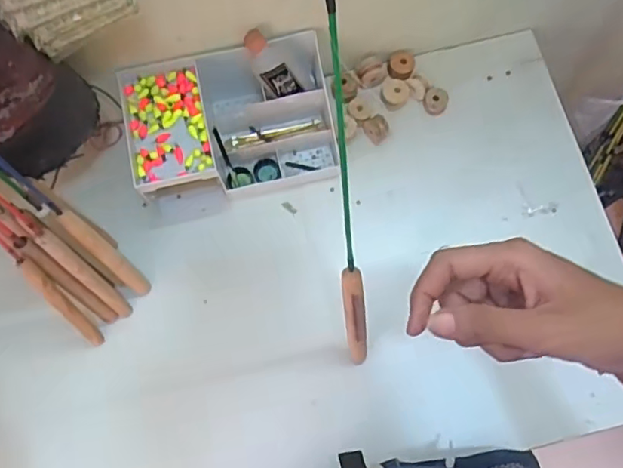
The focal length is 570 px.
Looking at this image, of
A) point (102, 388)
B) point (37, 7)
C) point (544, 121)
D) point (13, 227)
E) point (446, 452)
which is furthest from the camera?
point (544, 121)

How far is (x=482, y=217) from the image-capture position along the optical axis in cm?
69.8

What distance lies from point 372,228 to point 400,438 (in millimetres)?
244

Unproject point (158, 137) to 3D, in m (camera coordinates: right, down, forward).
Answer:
(-0.169, -0.106, 0.633)

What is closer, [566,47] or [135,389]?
[135,389]

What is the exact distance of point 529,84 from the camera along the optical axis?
2.400 ft

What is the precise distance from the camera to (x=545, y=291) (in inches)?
12.46

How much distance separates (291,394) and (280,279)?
0.440 ft

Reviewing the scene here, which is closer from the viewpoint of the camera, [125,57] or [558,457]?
[125,57]

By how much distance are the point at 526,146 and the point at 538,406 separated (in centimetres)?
31.0

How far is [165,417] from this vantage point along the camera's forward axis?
654 mm

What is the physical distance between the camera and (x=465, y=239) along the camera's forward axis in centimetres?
69.8

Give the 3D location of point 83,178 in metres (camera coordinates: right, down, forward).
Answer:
(-0.285, -0.069, 0.716)

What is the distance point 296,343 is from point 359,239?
14.5 cm

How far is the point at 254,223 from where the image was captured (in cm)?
68.9

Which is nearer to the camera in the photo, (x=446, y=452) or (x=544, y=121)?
(x=446, y=452)

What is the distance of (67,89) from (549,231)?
55.7 centimetres

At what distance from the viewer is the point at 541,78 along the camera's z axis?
0.733 metres

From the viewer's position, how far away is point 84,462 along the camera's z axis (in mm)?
628

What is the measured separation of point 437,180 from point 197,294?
326 millimetres

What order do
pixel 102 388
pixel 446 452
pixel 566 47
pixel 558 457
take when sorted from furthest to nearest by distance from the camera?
pixel 558 457 → pixel 566 47 → pixel 102 388 → pixel 446 452

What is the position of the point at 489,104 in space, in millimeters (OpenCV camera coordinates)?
(225, -163, 724)

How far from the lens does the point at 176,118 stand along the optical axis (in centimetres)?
64.0
